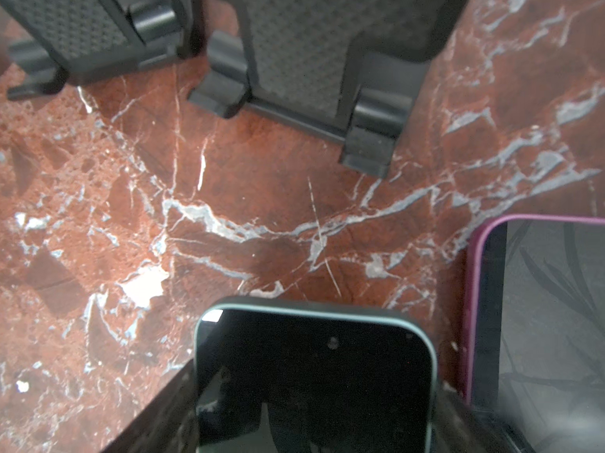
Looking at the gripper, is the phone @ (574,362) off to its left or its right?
Right

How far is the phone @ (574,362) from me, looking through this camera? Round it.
8 cm

